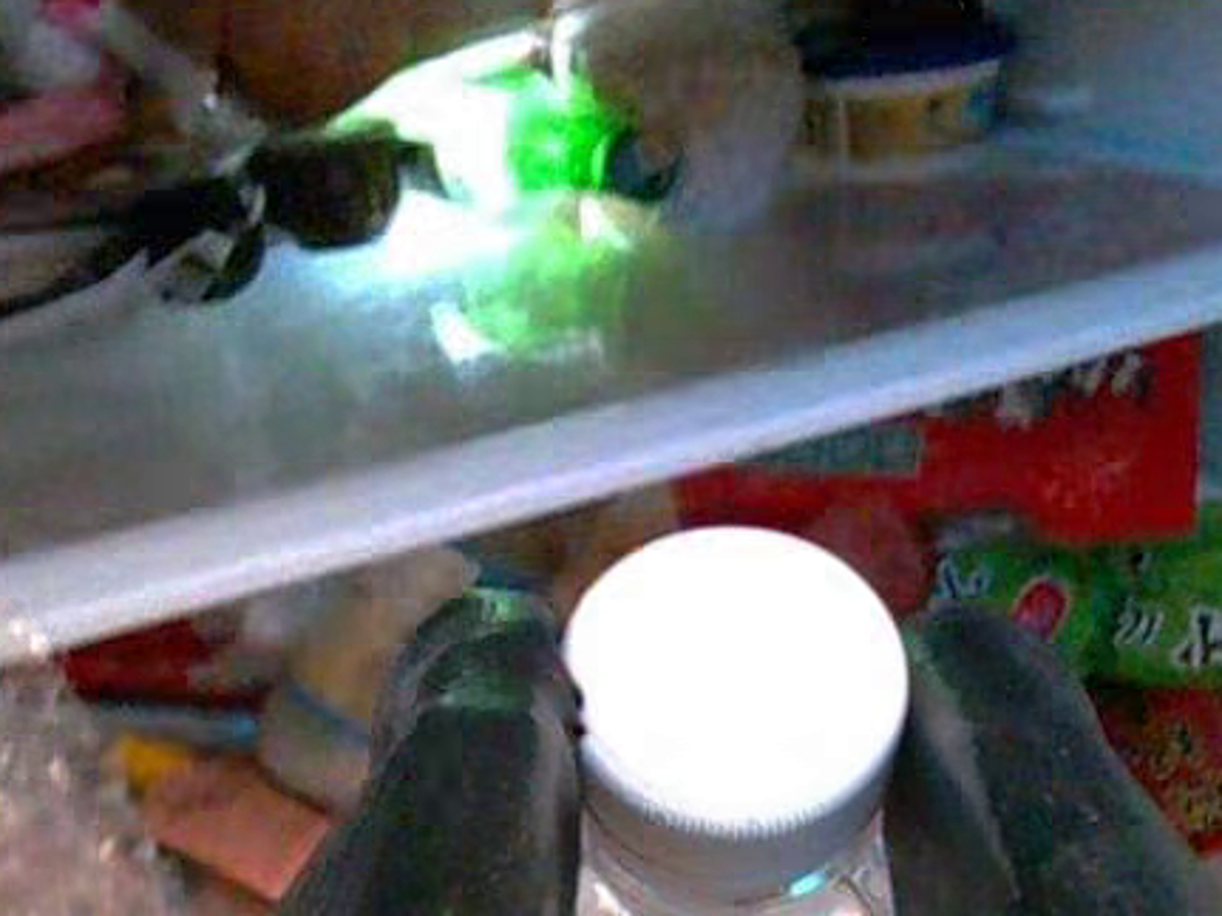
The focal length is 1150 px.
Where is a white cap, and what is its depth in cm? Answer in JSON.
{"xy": [735, 662], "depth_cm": 8.9}
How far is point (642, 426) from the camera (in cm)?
30.6
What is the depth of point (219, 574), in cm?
25.9
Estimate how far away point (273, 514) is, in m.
0.28
